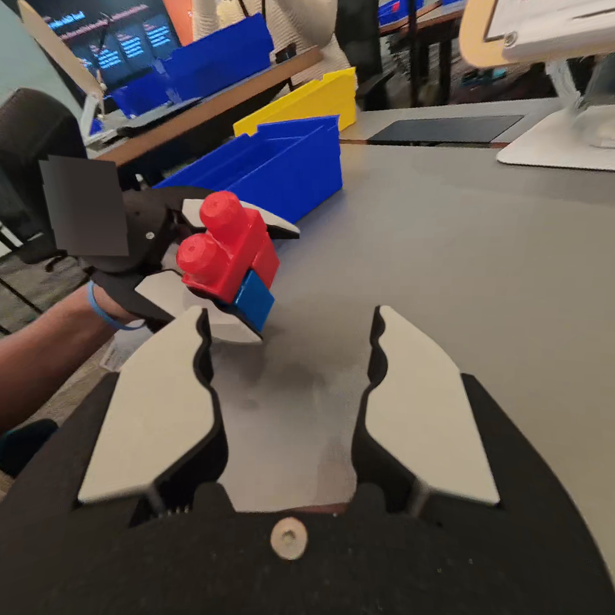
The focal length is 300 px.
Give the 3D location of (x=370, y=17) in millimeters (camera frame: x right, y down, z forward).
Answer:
(249, -1169, 1344)

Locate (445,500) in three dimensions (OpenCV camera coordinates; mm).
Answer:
(27, 38, 57)

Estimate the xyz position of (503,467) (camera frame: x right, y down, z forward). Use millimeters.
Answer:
(41, 34, 64)

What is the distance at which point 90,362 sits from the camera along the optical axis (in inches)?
66.02

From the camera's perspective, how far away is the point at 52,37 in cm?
89.3

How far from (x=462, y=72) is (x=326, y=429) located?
4177 mm

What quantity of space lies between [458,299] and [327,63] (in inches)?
47.93

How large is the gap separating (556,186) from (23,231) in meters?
2.867

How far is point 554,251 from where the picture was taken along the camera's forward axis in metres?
0.291

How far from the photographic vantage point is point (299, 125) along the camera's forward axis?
0.530 meters

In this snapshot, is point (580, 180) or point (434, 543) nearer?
point (434, 543)

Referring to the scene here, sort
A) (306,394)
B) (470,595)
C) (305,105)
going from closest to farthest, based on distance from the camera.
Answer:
(470,595) → (306,394) → (305,105)

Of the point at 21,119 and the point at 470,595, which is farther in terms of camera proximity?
the point at 21,119

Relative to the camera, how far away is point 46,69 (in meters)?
3.719

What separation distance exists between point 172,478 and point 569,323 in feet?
0.929

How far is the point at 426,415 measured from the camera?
75 mm

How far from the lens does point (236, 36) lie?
2.620 ft

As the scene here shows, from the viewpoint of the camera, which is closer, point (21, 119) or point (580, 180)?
point (21, 119)

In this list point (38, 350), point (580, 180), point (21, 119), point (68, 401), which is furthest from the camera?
point (68, 401)

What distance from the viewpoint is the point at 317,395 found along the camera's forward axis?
0.818 feet

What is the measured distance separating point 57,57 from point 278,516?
1486mm

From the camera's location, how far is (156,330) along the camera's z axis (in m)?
0.262

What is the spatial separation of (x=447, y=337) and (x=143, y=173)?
0.788m
